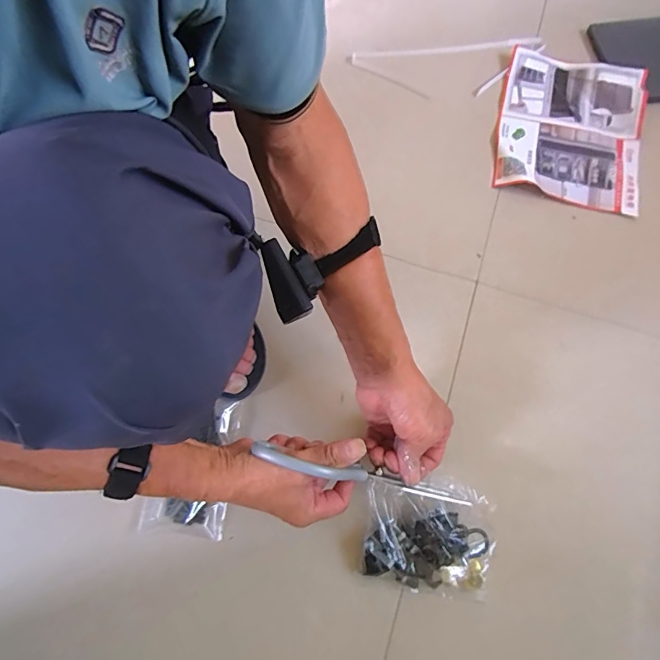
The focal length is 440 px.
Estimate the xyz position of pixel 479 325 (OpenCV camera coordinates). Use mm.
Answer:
(185, -6, 549)

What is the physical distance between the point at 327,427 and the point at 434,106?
1.737 ft

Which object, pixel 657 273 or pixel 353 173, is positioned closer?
pixel 353 173

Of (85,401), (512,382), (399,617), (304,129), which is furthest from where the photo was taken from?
(512,382)

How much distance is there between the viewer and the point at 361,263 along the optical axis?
379mm

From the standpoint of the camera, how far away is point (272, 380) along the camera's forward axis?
20.25 inches

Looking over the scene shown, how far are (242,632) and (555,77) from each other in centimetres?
87.1

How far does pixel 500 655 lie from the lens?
0.428 metres

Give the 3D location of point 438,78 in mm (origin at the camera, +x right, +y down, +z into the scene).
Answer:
(176, -408, 720)

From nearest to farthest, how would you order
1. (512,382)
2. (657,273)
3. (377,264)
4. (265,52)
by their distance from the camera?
(265,52) → (377,264) → (512,382) → (657,273)

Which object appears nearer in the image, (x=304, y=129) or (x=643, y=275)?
(x=304, y=129)

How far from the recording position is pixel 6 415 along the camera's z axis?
0.141m

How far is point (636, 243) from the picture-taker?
1.942ft

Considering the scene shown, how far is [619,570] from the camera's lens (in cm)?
44.7

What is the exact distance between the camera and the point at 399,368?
0.392 meters

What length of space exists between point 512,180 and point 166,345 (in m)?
0.603

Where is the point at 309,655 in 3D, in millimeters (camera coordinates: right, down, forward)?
(-20, 309, 421)

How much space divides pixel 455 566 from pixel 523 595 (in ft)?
0.308

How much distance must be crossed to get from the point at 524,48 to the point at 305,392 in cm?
64.7

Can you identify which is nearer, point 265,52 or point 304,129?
point 265,52

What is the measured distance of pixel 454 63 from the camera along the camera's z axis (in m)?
0.735

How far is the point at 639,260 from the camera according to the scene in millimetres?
584

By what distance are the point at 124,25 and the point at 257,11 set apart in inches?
2.81
